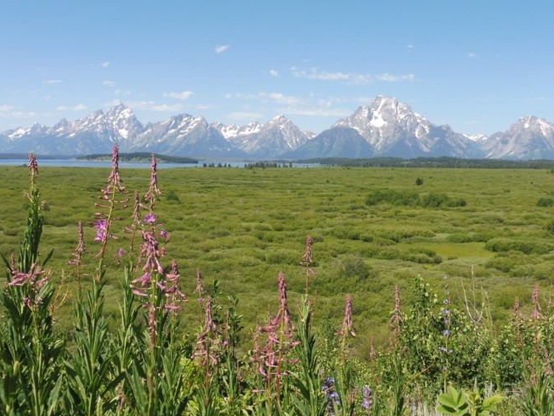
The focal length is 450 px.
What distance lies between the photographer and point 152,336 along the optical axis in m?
1.26

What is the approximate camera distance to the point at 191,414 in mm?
2661

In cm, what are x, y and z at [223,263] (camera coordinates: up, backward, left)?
(-269, -2198, 261)

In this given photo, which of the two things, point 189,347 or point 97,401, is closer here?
point 97,401

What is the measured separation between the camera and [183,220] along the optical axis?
3534 centimetres

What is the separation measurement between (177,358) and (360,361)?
30.8 feet

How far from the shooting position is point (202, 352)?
244cm

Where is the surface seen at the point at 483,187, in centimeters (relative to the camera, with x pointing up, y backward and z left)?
(334, -7213, -3328)

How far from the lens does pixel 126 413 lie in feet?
6.77

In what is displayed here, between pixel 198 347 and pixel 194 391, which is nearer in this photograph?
pixel 194 391

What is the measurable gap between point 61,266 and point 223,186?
167 feet

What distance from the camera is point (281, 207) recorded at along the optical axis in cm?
4538

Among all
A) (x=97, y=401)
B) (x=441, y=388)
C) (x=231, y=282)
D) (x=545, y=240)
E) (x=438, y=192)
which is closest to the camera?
(x=97, y=401)

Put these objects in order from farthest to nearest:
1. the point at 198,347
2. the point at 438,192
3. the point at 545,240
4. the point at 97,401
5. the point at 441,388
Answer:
the point at 438,192, the point at 545,240, the point at 441,388, the point at 198,347, the point at 97,401

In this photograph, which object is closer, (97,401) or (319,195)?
(97,401)

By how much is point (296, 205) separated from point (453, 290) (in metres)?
30.2

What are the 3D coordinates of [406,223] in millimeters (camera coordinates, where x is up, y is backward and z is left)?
(-1254, -35311, -10175)

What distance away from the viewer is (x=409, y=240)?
94.7 feet

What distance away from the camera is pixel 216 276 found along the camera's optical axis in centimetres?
1953

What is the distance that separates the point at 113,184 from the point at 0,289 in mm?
617

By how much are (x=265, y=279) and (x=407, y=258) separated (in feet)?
28.3

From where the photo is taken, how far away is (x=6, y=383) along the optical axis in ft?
5.41

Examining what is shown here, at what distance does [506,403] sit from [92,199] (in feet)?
153
